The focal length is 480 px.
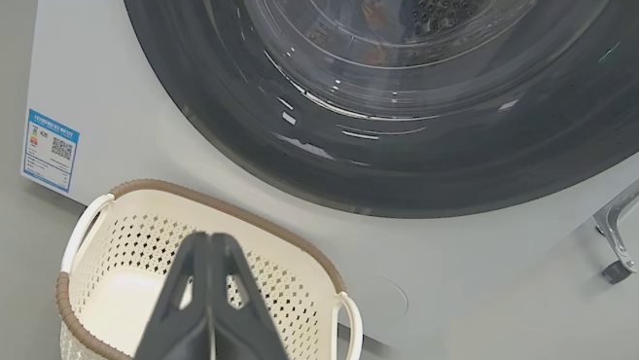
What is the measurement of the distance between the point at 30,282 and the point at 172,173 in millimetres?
196

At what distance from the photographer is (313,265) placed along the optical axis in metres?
0.531

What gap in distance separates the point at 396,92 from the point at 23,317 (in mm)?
427

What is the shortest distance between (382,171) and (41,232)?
37.4 centimetres

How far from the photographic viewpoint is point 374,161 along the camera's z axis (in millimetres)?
477

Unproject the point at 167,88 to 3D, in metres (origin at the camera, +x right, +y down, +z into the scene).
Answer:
(-0.144, -0.090, 0.445)

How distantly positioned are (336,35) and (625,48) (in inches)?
8.64

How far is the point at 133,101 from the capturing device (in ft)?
1.562

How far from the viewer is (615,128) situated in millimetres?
415

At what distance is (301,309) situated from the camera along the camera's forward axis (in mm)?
533

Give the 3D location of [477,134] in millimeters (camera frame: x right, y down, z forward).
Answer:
(133, -39, 459)

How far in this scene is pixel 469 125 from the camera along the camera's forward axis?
0.459 m

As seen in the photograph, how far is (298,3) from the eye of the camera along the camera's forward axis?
447mm

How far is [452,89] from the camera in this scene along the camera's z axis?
46.5cm
